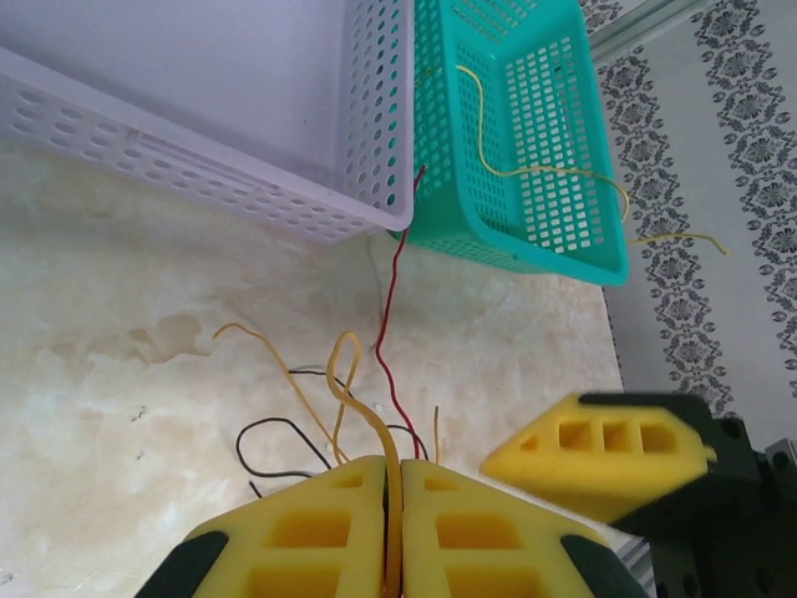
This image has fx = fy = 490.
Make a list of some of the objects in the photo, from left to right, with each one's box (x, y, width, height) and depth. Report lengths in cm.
white plastic basket: [0, 0, 413, 243], 37.1 cm
teal plastic basket: [408, 0, 220, 284], 57.6 cm

